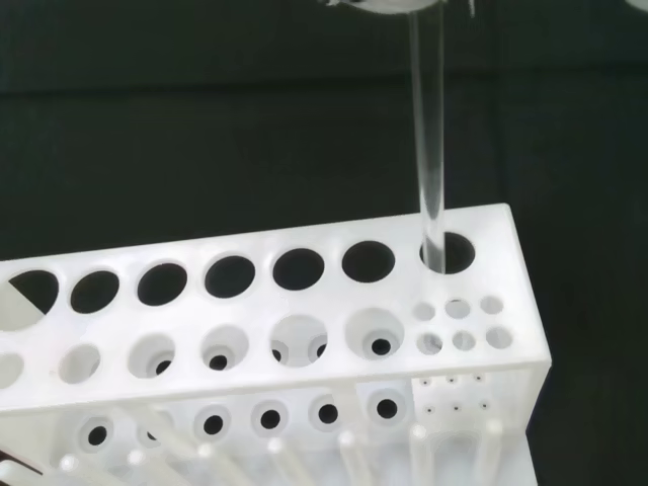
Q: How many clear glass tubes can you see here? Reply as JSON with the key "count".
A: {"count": 1}
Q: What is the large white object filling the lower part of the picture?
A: It is a white test tube rack with round holes and a row of pegs.
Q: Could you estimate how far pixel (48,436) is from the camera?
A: 30.0 centimetres.
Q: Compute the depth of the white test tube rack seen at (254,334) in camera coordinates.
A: 24.0 centimetres.
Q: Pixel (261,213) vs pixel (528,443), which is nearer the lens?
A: Pixel (528,443).
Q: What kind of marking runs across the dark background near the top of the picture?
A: A thin, darker line runs across the dark background.
